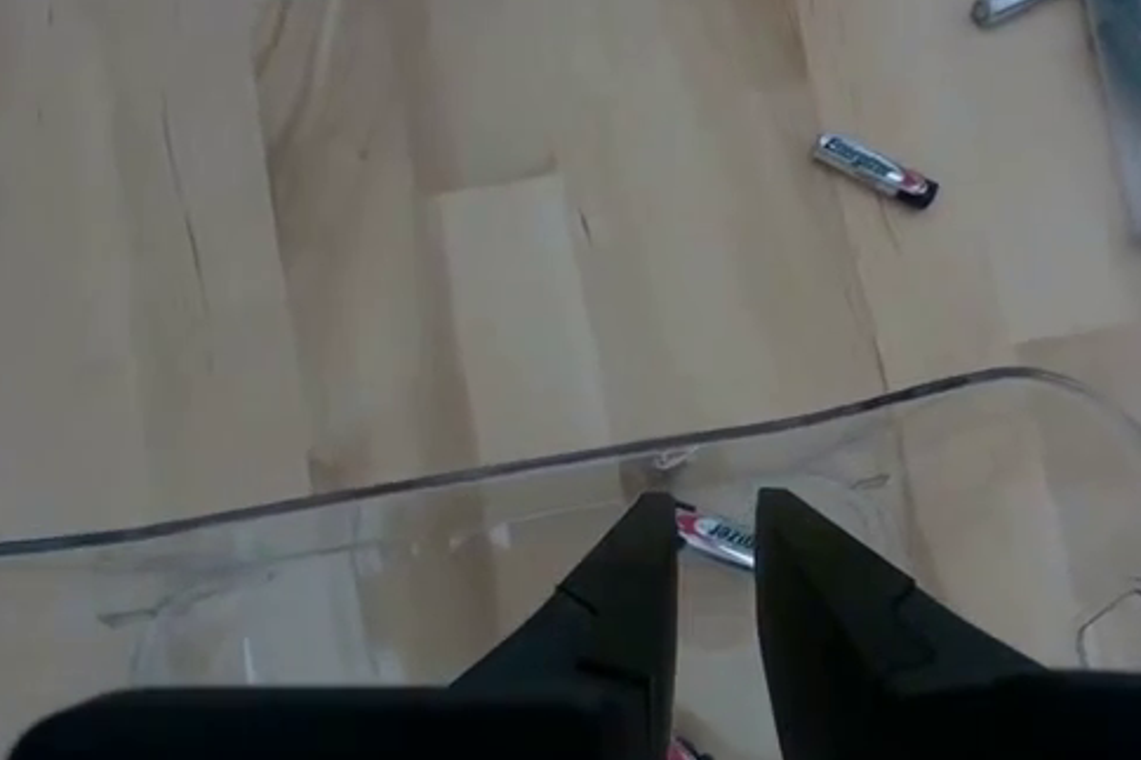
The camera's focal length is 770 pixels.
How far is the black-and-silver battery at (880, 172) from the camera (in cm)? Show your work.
Physical size ≈ 4.3 cm
Opposite edges: (817, 140), (932, 199)
Size in pixels = √((932 − 817)² + (199 − 140)²) = 129 px
Distance = focal length × physical size / size in pixels = 770 × 4.3 / 129 = 25.7 cm
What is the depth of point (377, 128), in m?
0.251
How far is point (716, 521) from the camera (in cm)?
23.7
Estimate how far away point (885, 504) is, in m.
0.243
